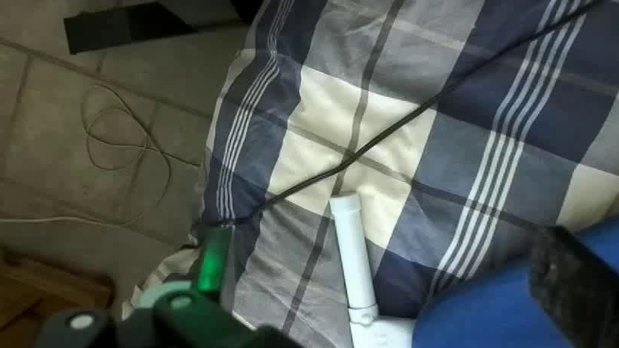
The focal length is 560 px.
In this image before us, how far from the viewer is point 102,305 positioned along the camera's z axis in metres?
1.20

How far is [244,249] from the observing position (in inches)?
25.16

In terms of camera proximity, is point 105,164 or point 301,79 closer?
point 301,79

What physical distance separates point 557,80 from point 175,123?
886 mm

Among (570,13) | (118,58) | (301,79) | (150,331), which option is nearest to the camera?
(150,331)

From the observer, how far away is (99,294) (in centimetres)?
122.1

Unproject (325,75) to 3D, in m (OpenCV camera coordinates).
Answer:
(0.016, -0.107, 0.605)

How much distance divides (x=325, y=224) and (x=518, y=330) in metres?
0.22

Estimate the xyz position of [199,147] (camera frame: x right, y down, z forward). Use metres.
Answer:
(-0.253, -0.061, 1.261)

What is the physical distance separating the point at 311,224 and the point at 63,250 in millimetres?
910

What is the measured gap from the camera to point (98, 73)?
124.8 cm

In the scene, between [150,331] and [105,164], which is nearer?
[150,331]

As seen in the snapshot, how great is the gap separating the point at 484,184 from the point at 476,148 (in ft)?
0.12

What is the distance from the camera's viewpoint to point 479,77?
0.56 m

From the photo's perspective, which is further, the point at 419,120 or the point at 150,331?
the point at 419,120

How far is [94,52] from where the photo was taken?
124.3cm

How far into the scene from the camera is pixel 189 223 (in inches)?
50.57

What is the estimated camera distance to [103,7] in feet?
4.04

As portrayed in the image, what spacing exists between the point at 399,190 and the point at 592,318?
17.74 inches

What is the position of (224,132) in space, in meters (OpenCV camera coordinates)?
(-0.109, -0.054, 0.711)

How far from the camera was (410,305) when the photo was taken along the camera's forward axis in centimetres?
59.6

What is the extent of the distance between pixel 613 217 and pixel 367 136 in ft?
0.83

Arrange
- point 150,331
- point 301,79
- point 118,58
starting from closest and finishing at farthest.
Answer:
point 150,331 → point 301,79 → point 118,58
